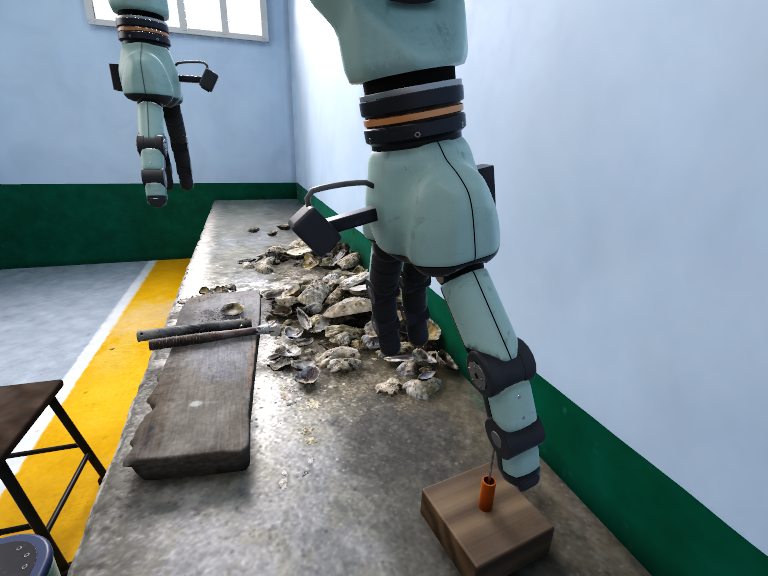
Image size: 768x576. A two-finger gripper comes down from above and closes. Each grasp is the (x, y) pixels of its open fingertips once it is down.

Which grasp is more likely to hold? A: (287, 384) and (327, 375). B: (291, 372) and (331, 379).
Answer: A

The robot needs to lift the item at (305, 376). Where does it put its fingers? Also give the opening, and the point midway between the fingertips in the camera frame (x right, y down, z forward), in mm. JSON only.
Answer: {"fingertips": [[289, 381], [324, 375]], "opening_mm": 68, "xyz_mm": [-149, 175, 780]}

